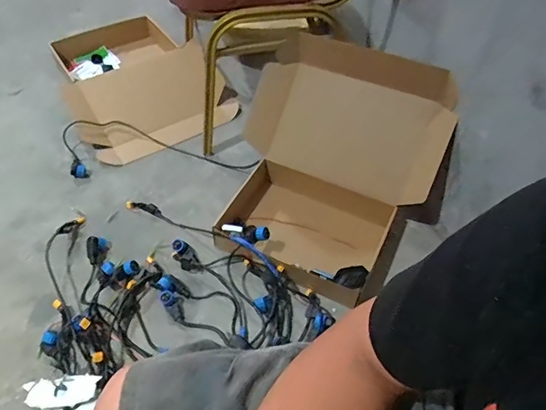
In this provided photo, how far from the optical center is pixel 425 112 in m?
1.04

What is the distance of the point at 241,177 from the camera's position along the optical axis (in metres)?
1.19

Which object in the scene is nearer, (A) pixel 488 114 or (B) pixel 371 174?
(A) pixel 488 114

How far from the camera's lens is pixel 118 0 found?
1.71m

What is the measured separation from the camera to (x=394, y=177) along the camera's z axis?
1223 millimetres

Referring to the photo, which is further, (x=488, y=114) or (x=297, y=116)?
(x=297, y=116)

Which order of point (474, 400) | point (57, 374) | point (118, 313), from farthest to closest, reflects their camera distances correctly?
point (118, 313) → point (57, 374) → point (474, 400)

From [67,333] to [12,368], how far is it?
0.12 m

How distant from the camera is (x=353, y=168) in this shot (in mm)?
1294

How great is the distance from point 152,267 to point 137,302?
88 millimetres

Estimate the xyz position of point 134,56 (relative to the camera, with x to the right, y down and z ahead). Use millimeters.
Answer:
(-493, -528, 1554)

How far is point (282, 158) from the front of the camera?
1.36 m

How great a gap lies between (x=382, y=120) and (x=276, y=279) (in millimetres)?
500

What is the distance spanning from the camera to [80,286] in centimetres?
96.9

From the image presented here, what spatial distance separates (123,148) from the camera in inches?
49.04

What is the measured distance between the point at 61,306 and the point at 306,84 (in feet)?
2.58

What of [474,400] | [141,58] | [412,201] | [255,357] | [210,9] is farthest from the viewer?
[141,58]

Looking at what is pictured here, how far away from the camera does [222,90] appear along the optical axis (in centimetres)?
141.5

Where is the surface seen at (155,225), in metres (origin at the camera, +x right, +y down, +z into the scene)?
(-0.290, 0.050, 1.077)

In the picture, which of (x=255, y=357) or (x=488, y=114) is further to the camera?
(x=488, y=114)

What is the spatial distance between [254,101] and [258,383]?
96.0cm

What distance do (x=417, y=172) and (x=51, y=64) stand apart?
4.147ft

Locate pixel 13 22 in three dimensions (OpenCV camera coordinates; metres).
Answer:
(-1.063, -0.750, 1.788)
